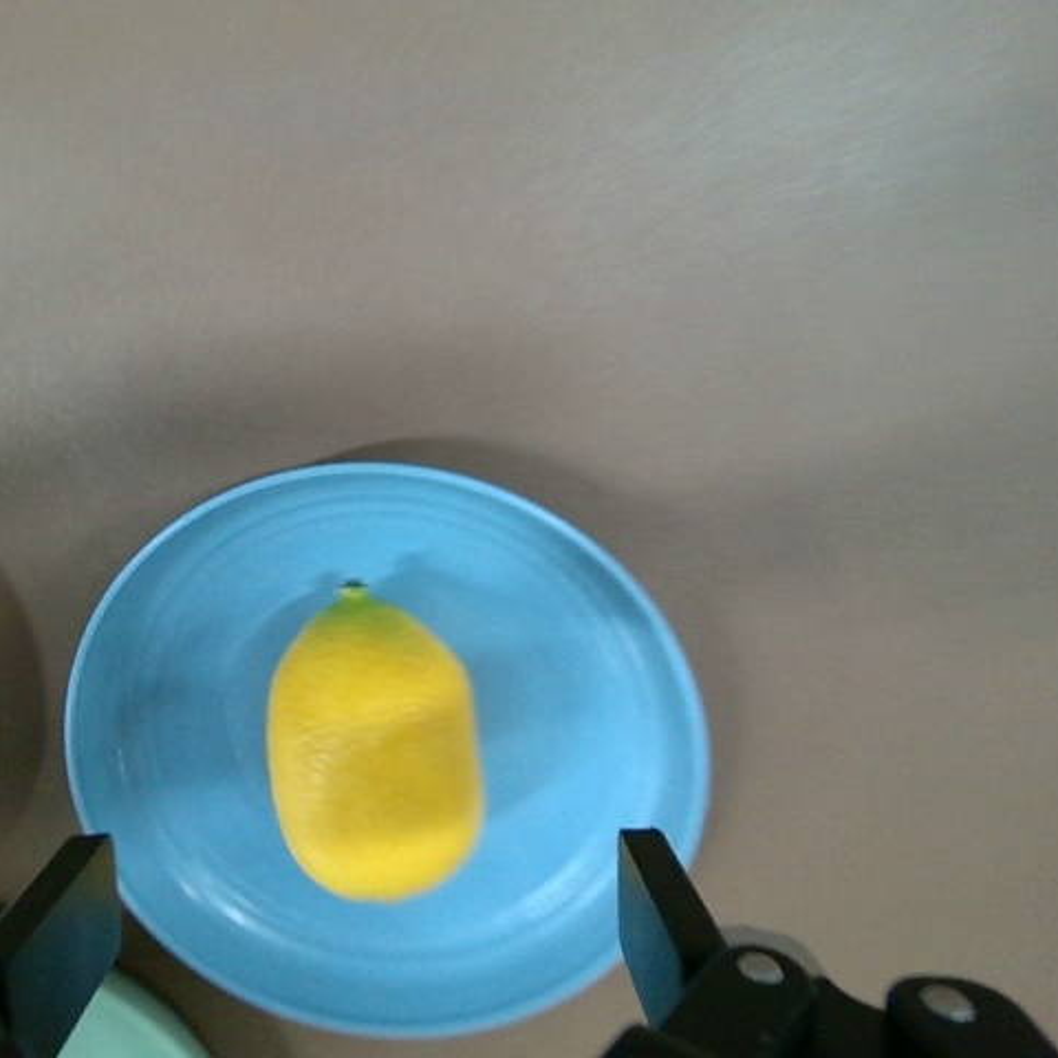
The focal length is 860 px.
**I'm wondering whether the lemon at (373, 750) is less wide than 2.9 centimetres.**
nope

**Does the plate at (598, 686) or the lemon at (373, 750) sit farther from the camera?**
the plate

**how long is the lemon at (373, 750) actually, not in the image**
8.8 centimetres

**Between the plate at (598, 686) and the lemon at (373, 750), what's the distance?**
8.3 centimetres

